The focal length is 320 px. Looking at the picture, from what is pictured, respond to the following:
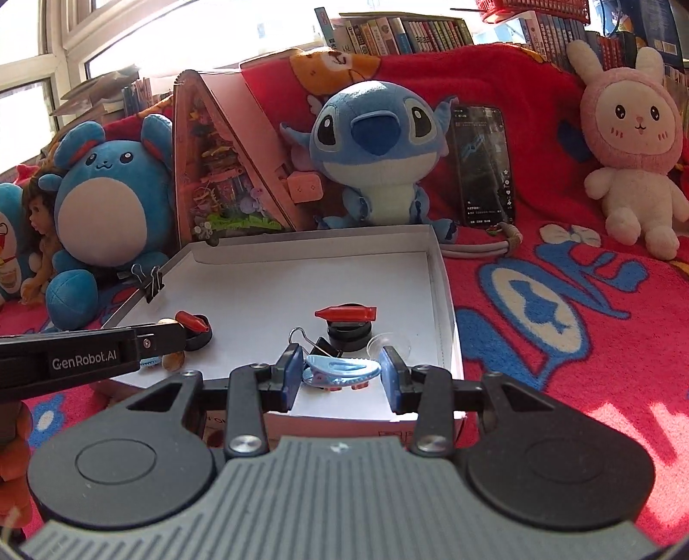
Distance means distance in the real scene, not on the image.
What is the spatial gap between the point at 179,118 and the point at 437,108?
315mm

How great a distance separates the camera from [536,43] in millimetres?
308

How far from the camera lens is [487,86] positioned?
1.134 feet

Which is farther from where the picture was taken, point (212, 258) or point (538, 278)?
point (212, 258)

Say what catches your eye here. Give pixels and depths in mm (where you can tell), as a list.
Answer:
- red patterned blanket [581, 323]: 209 mm
- phone [486, 168]: 370 mm
- clear suction cup [387, 342]
- light-blue hair clip [342, 370]
- black binder clip [321, 344]: 227 mm

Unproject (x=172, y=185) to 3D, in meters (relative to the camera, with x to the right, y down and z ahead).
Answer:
(-0.224, -0.119, 0.374)

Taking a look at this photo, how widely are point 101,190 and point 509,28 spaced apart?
2.037 ft

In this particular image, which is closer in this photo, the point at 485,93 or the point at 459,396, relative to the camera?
the point at 459,396

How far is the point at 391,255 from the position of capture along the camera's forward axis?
1.116 ft

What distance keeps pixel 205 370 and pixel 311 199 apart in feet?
0.744

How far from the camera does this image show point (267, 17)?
0.495 metres

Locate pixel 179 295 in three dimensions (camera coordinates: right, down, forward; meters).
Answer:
(-0.182, 0.024, 0.330)

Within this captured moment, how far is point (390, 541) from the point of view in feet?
0.109

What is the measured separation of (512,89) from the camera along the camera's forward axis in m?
0.331

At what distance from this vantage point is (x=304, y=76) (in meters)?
0.370

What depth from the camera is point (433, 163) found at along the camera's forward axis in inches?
12.88

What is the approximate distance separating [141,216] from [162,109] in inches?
6.80

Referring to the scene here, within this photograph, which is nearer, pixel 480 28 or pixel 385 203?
pixel 385 203
